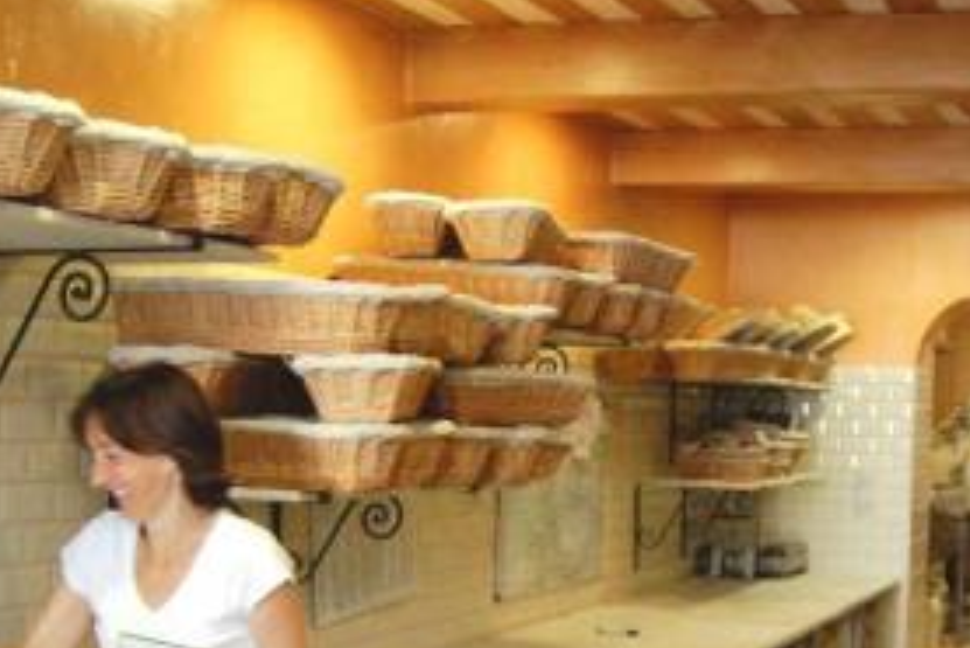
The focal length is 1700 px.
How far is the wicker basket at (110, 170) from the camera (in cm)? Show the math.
Opposite edges: (64, 156), (172, 183)
True span ≈ 19.2 cm
Span in pixels = √((172 − 64)² + (183 − 156)²) = 111 px
Distance from the camera = focal length × true span / span in pixels = 1700 × 19.2 / 111 = 294.1 cm
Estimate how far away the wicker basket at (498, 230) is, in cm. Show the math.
Opposite edges: (450, 229), (563, 229)
True span ≈ 30.3 cm
Span in pixels = 563 − 450 = 113 px
Distance from the camera = focal length × true span / span in pixels = 1700 × 30.3 / 113 = 455.8 cm
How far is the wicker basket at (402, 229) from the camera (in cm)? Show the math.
Opposite edges: (365, 224), (448, 224)
True span ≈ 22.1 cm
Span in pixels = 448 − 365 = 83 px
Distance from the camera = focal length × true span / span in pixels = 1700 × 22.1 / 83 = 452.7 cm
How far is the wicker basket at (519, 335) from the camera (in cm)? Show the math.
Opposite edges: (483, 361), (554, 311)
True span ≈ 21.4 cm
Span in pixels = √((554 − 483)² + (361 − 311)²) = 87 px
Distance from the camera = focal length × true span / span in pixels = 1700 × 21.4 / 87 = 418.2 cm
